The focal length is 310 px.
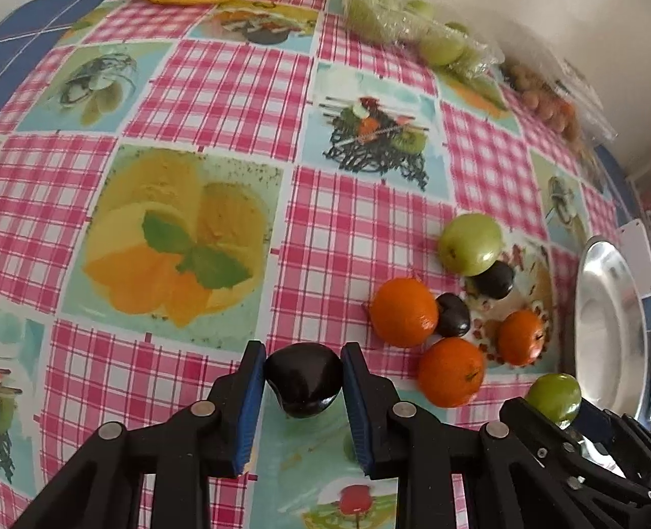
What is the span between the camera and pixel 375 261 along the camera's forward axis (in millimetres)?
190

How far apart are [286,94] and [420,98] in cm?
12.9

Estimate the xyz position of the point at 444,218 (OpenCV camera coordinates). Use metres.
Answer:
(0.087, -0.034, 0.217)

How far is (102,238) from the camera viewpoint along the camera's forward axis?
14.9 cm

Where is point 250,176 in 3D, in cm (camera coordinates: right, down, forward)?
(-4.6, -5.5, 18.6)

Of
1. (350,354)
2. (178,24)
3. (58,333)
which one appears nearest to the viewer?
(350,354)

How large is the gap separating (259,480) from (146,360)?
0.087 m

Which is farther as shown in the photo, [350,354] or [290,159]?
[290,159]

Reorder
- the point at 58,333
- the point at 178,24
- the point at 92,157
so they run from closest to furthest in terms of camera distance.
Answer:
1. the point at 58,333
2. the point at 92,157
3. the point at 178,24

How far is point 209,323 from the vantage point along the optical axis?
0.503 ft

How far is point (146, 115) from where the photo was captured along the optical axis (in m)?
0.180

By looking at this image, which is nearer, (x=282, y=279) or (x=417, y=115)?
(x=282, y=279)

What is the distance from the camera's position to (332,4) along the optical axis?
29.6 centimetres

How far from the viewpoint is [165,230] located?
0.529ft

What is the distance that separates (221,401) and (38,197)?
195 mm

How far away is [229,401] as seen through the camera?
7.7 centimetres

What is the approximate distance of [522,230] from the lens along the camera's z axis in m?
0.242

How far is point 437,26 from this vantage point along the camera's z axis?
0.764 ft

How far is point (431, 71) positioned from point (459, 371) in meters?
0.299

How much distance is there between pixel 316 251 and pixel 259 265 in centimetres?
3.5

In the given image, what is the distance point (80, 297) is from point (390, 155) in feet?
0.751

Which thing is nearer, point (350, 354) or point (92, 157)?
point (350, 354)

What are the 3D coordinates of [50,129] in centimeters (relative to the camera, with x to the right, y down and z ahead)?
(-21.0, -10.8, 15.5)
